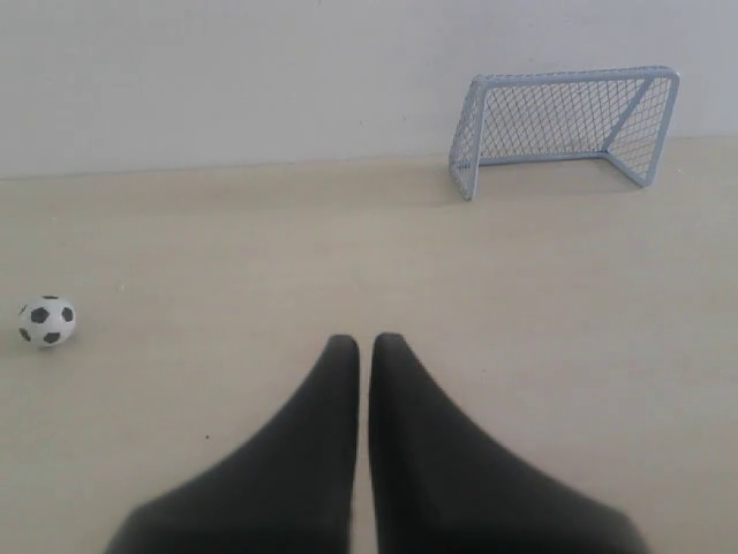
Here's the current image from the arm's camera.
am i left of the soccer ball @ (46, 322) nope
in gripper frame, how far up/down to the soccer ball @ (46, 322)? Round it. The up/down move of the end effector in its own frame that lines it up with the soccer ball @ (46, 322) is 0.12 m down.
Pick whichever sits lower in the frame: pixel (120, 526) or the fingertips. Pixel (120, 526) is lower in the frame.
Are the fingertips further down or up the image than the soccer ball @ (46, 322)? In the image, the fingertips appear further down.
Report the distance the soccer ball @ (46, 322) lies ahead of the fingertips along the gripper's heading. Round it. Only counting the approach direction, the soccer ball @ (46, 322) is forward of the fingertip plane by 0.26 m.
